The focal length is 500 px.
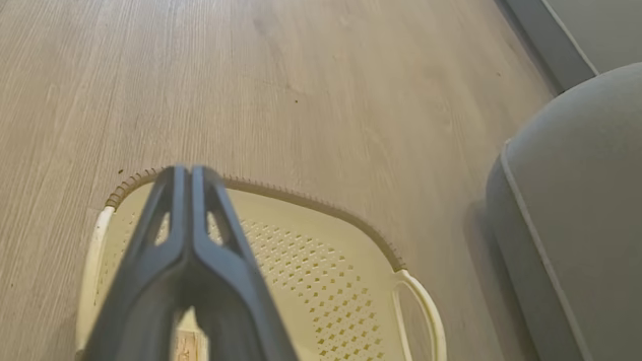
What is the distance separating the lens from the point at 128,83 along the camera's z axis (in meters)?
0.692

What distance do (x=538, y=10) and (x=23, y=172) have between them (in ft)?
4.276

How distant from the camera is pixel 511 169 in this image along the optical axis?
2.568ft

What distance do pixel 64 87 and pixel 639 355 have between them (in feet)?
2.403

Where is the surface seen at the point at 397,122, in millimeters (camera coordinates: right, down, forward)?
(134, -109, 959)

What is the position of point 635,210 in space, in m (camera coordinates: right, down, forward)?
(0.332, 0.029, 0.626)

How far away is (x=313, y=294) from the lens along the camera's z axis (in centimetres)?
58.2

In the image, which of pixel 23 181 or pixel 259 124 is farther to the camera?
pixel 259 124

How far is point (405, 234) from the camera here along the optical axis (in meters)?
0.794

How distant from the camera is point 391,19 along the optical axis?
46.85 inches

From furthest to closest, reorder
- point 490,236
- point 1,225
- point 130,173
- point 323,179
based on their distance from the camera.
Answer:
1. point 490,236
2. point 323,179
3. point 130,173
4. point 1,225

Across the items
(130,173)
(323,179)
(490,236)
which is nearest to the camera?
(130,173)

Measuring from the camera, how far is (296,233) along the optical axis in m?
0.534

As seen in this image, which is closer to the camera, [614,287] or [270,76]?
[614,287]

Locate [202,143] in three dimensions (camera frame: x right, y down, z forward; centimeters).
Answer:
(-16.9, -5.2, 69.9)

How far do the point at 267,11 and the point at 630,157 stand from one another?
637 millimetres

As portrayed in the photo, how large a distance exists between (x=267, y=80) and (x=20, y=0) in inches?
16.79

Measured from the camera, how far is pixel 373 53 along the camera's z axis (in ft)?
3.502

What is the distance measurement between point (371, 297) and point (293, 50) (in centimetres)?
54.9

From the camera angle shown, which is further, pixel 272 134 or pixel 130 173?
pixel 272 134

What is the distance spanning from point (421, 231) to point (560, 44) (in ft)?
2.528

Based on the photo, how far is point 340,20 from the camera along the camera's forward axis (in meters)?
1.087

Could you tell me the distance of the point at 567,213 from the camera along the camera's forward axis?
0.694 m
